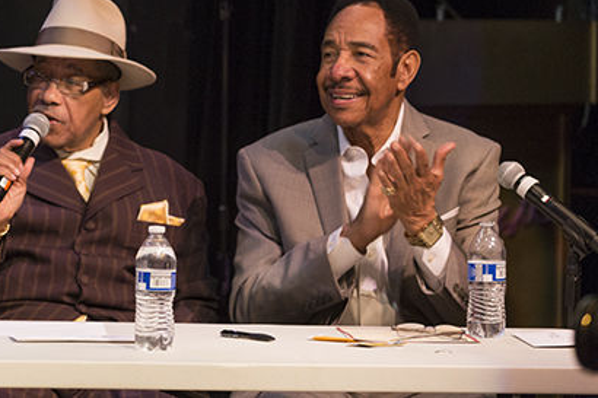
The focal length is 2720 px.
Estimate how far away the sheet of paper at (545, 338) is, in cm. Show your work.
Opposite edges: (511, 335), (573, 335)
Actual size parallel to the image plane ~ 14.5 cm
Size in pixels = 573 - 511 = 62 px
Distance = focal length * actual size / size in pixels = 2720 * 14.5 / 62 = 636.1 cm
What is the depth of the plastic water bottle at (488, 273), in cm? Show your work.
Opposite edges: (487, 222), (485, 338)
Actual size parallel to the image plane ~ 27.0 cm
Size in pixels = sqrt((487 - 485)**2 + (338 - 222)**2) = 116 px
Distance = focal length * actual size / size in pixels = 2720 * 27.0 / 116 = 633.1 cm
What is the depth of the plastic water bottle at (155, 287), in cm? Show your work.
Opposite edges: (156, 224), (155, 351)
Actual size parallel to the image plane ~ 27.9 cm
Size in pixels = sqrt((156 - 155)**2 + (351 - 224)**2) = 127 px
Distance = focal length * actual size / size in pixels = 2720 * 27.9 / 127 = 597.5 cm
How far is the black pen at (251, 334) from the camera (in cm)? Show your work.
Opposite edges: (219, 332), (275, 338)
Actual size parallel to the image plane ~ 12.9 cm
Size in pixels = sqrt((275 - 219)**2 + (338 - 332)**2) = 56 px
Distance = focal length * actual size / size in pixels = 2720 * 12.9 / 56 = 626.6 cm
